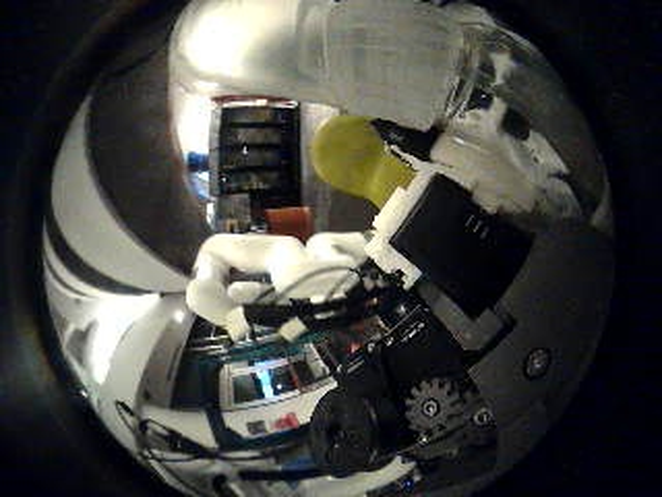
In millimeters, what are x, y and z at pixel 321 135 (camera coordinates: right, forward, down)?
(-40, 689, -545)

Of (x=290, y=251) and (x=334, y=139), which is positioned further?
(x=334, y=139)

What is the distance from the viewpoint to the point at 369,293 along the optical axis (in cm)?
37.2

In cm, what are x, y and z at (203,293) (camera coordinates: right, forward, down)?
(-23.2, 23.3, 8.9)

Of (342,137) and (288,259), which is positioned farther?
(342,137)

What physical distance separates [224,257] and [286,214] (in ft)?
8.726

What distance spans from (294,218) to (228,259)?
2.714 meters

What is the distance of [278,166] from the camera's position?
3194mm

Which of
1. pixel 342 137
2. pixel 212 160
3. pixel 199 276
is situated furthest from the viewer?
pixel 212 160

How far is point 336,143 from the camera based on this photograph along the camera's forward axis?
71.8 cm

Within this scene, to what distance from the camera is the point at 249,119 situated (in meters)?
2.522

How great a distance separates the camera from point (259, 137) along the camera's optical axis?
9.171 feet

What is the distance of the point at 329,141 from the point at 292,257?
26.89 inches

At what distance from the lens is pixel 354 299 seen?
337 mm

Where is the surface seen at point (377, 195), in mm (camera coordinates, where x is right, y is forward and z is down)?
(290, 908, -296)

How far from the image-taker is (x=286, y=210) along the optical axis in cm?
282.6

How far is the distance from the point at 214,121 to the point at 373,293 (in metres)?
3.909

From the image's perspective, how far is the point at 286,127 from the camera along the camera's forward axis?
9.675ft

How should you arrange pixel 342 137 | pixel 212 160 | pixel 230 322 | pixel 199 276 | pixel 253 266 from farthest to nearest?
pixel 212 160 → pixel 342 137 → pixel 253 266 → pixel 199 276 → pixel 230 322

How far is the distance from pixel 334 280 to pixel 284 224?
271.3 centimetres

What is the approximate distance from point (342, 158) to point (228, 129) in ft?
10.901

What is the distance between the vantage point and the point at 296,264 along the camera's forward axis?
293 millimetres
